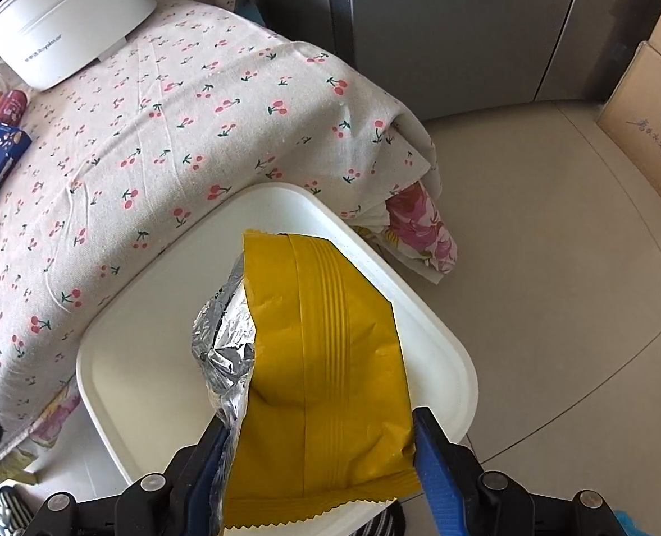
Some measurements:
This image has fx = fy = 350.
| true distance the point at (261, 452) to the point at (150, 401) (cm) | 21 |
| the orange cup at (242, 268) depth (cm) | not in this picture |
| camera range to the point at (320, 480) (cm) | 9 |
